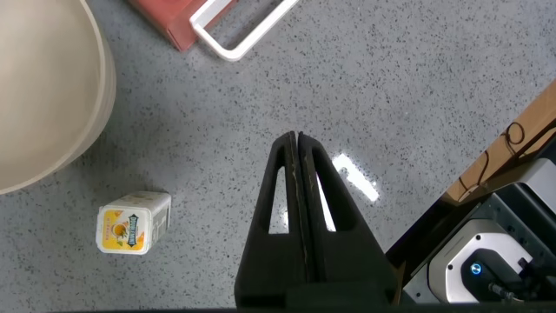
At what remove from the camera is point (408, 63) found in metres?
0.34

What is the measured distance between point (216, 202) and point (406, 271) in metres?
0.32

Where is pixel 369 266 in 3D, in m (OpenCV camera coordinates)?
(0.023, 0.027, 0.067)

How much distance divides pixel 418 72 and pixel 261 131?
0.686 feet

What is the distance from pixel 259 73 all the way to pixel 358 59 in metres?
0.12

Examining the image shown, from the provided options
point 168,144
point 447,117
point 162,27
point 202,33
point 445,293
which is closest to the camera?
point 162,27

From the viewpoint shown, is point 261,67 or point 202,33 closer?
point 202,33

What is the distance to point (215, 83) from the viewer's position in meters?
0.32

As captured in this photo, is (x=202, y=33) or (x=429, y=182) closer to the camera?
(x=202, y=33)

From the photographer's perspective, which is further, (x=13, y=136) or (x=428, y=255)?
(x=428, y=255)

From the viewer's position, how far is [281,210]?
33.2 centimetres

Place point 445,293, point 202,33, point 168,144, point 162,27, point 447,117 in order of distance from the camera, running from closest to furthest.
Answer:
point 162,27, point 202,33, point 168,144, point 447,117, point 445,293

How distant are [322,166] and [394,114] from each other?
0.923ft

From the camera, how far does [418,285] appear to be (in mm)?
413

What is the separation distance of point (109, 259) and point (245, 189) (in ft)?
0.56

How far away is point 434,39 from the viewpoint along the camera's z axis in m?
0.35

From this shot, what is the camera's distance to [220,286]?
328 millimetres

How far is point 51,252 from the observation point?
11.96 inches

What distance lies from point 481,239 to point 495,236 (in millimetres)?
22

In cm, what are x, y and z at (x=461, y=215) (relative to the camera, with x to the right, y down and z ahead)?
(29.8, 9.4, 43.9)

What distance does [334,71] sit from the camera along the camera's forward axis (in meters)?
0.33

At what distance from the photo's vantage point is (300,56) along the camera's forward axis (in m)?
0.33

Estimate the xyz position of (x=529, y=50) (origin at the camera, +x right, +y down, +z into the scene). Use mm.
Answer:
(337, -137, 365)
